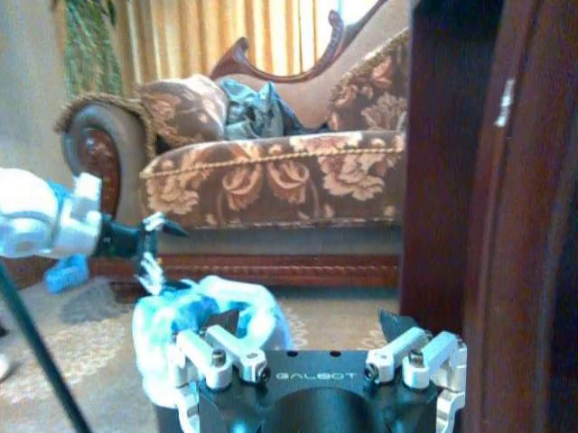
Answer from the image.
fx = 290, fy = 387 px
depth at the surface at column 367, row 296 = 112.5 cm
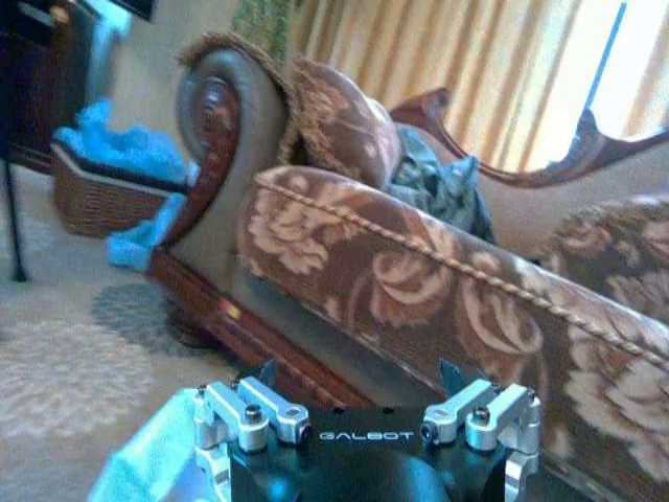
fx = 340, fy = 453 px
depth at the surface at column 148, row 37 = 207.2 cm
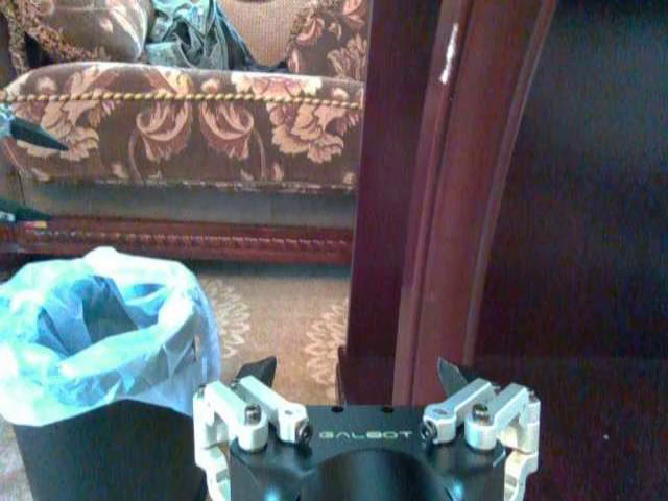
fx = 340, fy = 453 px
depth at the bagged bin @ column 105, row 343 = 39.7 cm
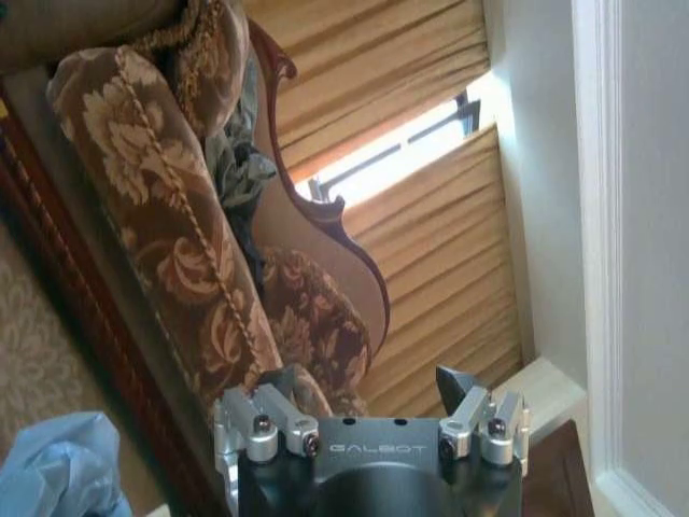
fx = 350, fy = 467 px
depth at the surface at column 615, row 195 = 215.5 cm
